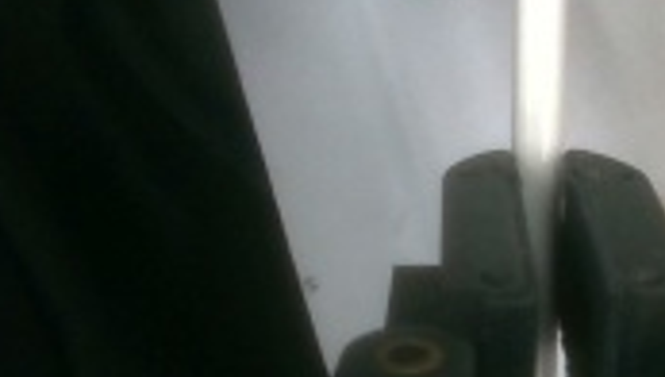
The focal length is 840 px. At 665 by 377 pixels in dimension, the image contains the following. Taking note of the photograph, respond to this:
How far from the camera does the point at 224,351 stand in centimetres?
18.7

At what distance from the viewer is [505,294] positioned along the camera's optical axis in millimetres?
68

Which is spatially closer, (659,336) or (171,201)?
(659,336)

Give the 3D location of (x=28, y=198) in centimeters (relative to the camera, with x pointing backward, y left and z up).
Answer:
(-22.4, 7.5, -0.2)

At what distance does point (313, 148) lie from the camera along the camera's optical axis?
17.3 cm

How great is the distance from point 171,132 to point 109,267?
0.115ft

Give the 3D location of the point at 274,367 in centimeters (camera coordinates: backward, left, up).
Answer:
(-17.8, 1.1, -3.7)

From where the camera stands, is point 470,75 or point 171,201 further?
point 171,201

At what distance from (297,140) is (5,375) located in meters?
0.10

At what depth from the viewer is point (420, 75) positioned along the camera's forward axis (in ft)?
0.56

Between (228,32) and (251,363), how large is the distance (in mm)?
70

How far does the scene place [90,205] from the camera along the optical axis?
21.1cm

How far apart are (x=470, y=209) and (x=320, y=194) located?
92 mm

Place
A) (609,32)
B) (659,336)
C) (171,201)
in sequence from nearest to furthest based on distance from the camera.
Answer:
(659,336), (609,32), (171,201)

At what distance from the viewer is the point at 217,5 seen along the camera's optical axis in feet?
0.59

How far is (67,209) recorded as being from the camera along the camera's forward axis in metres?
0.22

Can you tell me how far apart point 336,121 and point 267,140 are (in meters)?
0.01

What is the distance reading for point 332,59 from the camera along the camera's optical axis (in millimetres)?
173

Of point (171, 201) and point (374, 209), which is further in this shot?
point (171, 201)

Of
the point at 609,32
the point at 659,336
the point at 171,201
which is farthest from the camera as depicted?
the point at 171,201

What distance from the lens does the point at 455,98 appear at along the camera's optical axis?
167 millimetres

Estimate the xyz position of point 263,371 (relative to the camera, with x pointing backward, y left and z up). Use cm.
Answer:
(-18.0, 1.4, -3.8)

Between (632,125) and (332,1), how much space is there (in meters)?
0.07
